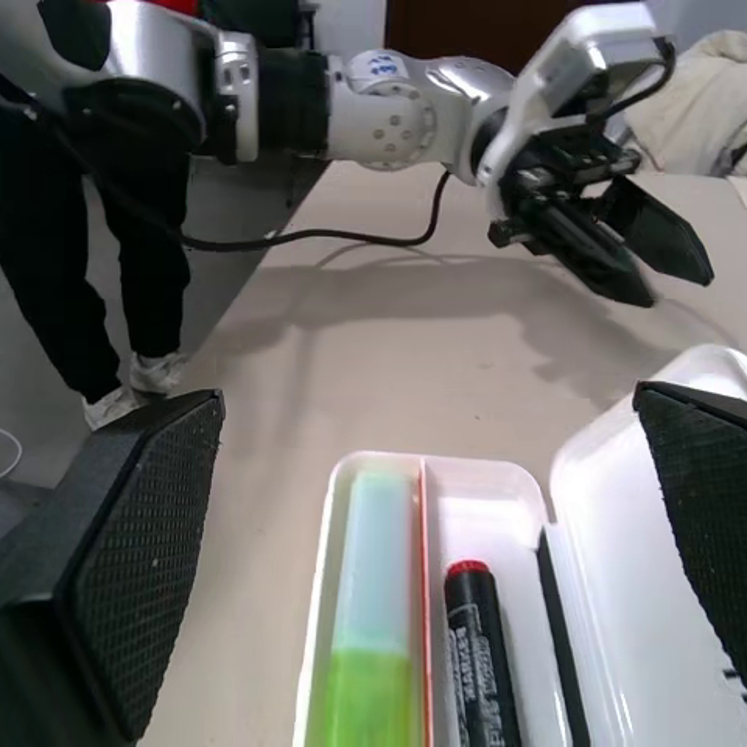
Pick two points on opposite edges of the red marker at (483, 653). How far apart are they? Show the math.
Physical size ~ 1.9 cm
Edges: (450, 659), (504, 651)
Apparent size = sqrt((504 - 450)**2 + (659 - 651)**2) = 55 px
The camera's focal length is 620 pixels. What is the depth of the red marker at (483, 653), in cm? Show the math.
Depth = focal length * physical size / apparent size = 620 * 1.9 / 55 = 21.4 cm
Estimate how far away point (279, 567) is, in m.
0.25
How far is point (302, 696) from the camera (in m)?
0.20
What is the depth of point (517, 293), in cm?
43.0
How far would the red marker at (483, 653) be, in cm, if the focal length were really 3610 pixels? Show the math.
Depth = focal length * physical size / apparent size = 3610 * 1.9 / 55 = 124.7 cm
